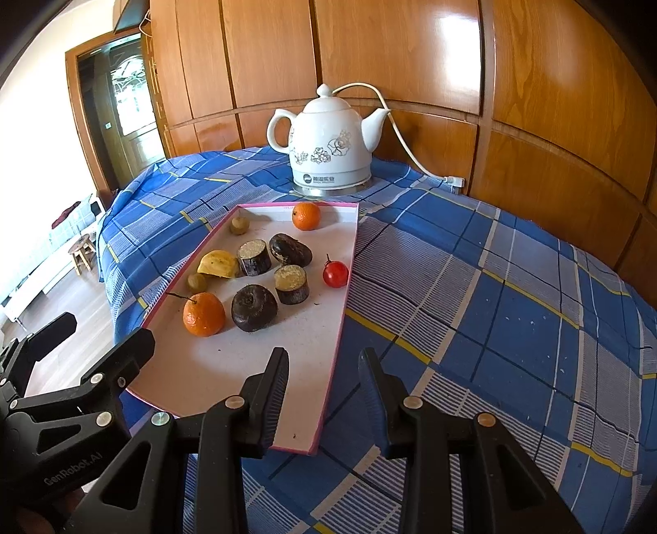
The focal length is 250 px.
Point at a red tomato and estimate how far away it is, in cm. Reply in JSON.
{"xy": [336, 273], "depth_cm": 24.0}
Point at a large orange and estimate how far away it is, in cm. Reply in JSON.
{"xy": [204, 316], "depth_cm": 20.3}
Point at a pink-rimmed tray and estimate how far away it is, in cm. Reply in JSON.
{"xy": [190, 371], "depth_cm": 19.3}
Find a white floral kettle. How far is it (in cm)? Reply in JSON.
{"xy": [331, 145], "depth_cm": 35.1}
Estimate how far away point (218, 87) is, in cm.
63.7
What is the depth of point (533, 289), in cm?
23.7
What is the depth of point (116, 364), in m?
0.085
